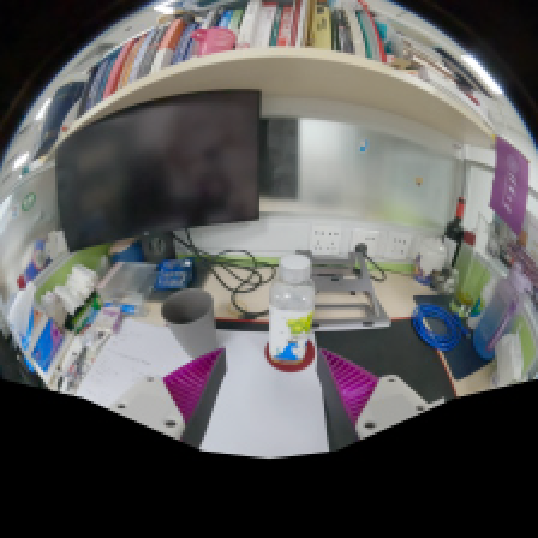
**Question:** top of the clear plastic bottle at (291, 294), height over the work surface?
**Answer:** The top of the clear plastic bottle at (291, 294) is 17.9 centimeters above the work surface.

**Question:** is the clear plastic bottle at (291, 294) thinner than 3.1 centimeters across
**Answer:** No.

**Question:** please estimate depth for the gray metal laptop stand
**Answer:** From the lens, the gray metal laptop stand is about 52.7 centimeters away.

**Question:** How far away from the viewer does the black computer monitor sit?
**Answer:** The photo places the black computer monitor at a depth of 37.5 centimeters.

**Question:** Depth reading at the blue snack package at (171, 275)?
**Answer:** Looking through the camera, the blue snack package at (171, 275) is about 48.4 centimeters away.

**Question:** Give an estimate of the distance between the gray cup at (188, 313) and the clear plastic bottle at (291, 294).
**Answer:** The distance from the gray cup at (188, 313) to the clear plastic bottle at (291, 294) is 19.8 centimeters.

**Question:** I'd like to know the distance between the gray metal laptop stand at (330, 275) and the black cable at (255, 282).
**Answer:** Between the gray metal laptop stand at (330, 275) and the black cable at (255, 282), the distance is 19.2 centimeters.

